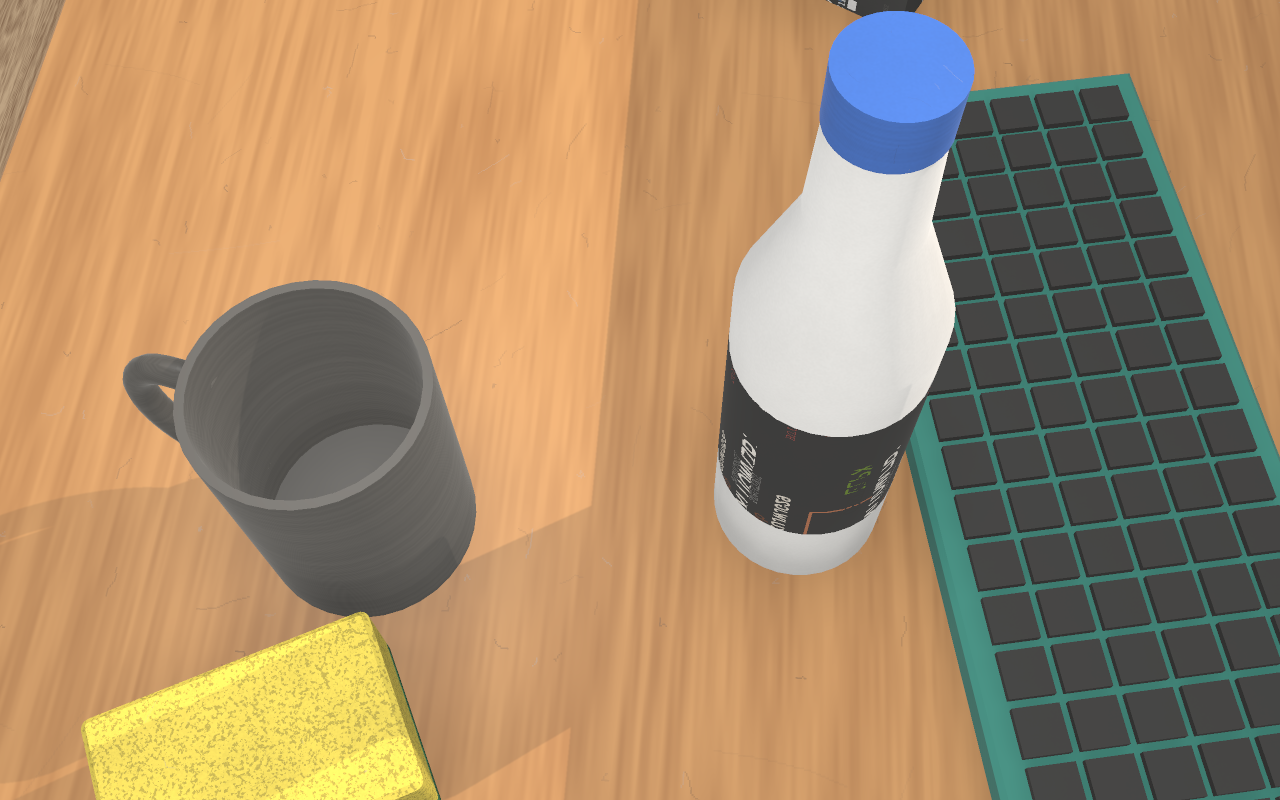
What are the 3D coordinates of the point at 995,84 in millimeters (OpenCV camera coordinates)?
(154, -137, 557)

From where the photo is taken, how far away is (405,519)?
0.398 metres

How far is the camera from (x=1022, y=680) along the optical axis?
0.422 m

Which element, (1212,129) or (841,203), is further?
(1212,129)

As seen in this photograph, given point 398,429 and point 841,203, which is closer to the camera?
point 841,203

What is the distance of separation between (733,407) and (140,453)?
239 mm

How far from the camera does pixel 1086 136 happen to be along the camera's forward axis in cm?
52.2

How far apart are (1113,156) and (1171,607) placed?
0.190m

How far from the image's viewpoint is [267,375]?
1.398 feet

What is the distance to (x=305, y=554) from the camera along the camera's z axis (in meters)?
0.396

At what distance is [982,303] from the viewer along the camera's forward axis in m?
0.487

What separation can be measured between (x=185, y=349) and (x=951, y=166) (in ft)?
1.026

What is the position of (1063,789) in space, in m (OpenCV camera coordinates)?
(0.134, 0.123, 0.406)

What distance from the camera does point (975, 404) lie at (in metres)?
0.468

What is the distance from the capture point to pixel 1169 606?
433 mm

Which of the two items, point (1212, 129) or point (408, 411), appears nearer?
point (408, 411)

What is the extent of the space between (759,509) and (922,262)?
129 mm
